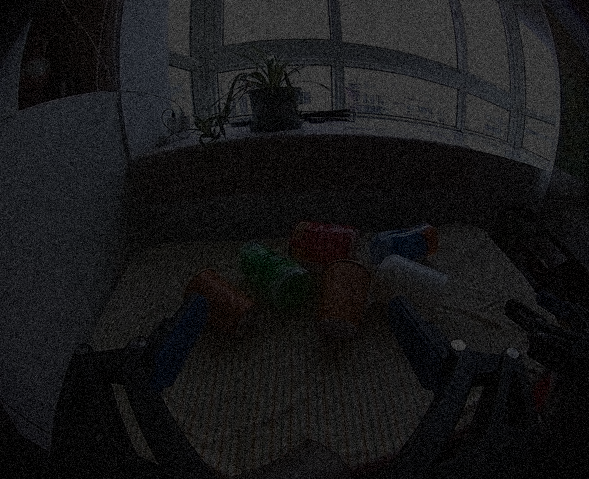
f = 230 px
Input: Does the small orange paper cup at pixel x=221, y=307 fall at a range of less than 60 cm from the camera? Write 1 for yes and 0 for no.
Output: 1
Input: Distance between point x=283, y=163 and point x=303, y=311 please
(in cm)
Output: 31.9
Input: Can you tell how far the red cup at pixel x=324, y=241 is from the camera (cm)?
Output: 31.9
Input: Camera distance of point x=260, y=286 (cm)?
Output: 29.9
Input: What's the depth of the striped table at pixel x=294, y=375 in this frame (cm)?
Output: 21.8
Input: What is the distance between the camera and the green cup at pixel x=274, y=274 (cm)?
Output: 28.2
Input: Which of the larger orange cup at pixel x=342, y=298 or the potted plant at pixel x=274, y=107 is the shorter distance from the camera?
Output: larger orange cup
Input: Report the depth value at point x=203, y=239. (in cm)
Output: 56.0
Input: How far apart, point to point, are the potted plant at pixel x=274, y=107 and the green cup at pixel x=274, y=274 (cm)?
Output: 42.2
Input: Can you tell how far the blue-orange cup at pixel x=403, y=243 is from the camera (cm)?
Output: 33.0
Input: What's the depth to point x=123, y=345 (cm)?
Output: 22.7
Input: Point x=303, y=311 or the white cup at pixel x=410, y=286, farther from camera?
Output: point x=303, y=311
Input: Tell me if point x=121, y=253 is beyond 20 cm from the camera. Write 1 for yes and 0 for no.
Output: 1
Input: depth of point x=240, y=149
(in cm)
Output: 45.8
